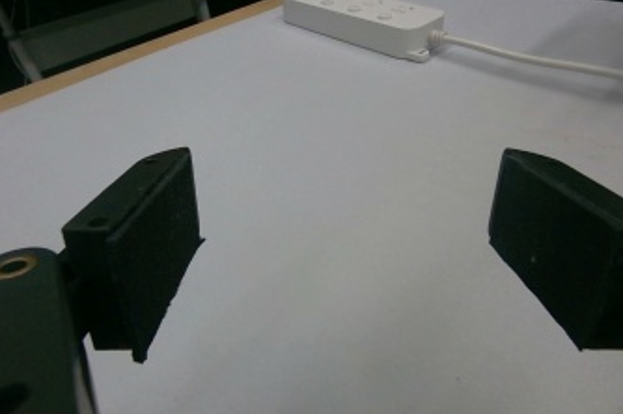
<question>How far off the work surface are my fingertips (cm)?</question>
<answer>Approx. 10.3 cm.</answer>
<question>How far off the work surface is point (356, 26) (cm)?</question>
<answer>Approx. 2.2 cm.</answer>
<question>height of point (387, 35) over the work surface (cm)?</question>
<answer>Approx. 2.1 cm.</answer>
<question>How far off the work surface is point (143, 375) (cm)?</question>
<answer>Approx. 0.0 cm.</answer>
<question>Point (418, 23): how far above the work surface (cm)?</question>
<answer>Approx. 3.2 cm.</answer>
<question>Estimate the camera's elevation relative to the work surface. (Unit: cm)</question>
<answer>Approx. 17.9 cm.</answer>
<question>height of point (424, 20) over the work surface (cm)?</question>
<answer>Approx. 3.2 cm.</answer>
